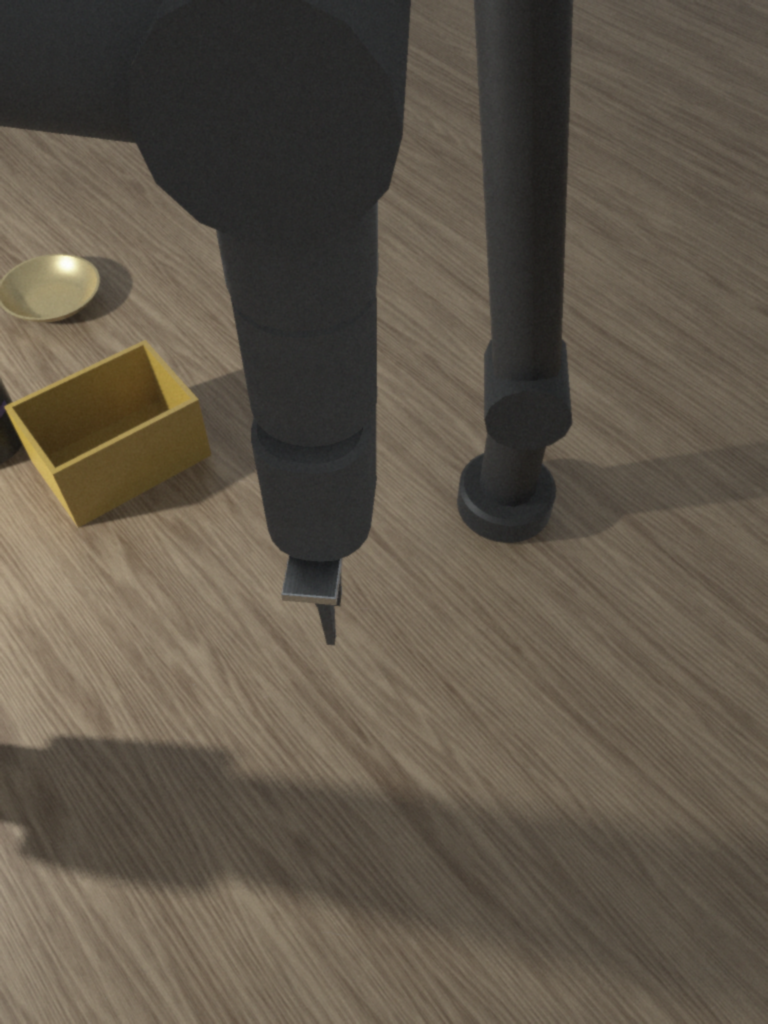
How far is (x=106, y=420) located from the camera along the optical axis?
0.876m

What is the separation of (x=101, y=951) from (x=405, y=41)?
1.977ft

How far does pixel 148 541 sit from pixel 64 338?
0.301 metres

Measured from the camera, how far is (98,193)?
111.9cm

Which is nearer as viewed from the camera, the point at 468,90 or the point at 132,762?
the point at 132,762

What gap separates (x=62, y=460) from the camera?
85.4cm

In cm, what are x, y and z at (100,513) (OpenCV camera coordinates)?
(-26.5, 0.1, 81.7)

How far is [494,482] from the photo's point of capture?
0.766m

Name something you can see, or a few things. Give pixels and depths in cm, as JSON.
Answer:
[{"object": "bin", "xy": [104, 416], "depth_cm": 87.1}]

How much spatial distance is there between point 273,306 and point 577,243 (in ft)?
2.924

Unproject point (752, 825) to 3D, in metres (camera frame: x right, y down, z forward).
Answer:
(0.276, 0.235, 0.654)

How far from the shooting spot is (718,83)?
1.289 metres

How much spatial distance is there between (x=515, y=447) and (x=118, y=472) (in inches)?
14.20

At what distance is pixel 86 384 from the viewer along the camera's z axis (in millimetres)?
830

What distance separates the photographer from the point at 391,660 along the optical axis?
73.3 centimetres

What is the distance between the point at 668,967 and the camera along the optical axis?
0.597 meters

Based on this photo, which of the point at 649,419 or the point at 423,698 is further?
the point at 649,419

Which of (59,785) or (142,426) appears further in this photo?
(142,426)
